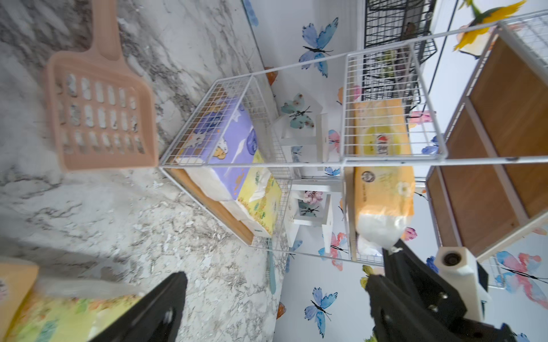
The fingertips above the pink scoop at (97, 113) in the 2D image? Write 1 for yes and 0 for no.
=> 0
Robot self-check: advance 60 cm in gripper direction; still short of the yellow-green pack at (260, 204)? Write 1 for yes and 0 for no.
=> 0
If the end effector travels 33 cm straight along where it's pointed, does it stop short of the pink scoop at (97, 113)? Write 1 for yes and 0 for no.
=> 0
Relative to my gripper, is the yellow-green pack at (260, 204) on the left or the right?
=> left
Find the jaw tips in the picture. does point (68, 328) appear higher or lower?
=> lower
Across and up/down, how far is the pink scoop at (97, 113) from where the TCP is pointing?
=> 18.2 cm to the left; 5.2 cm up
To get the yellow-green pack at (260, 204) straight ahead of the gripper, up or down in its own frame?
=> down
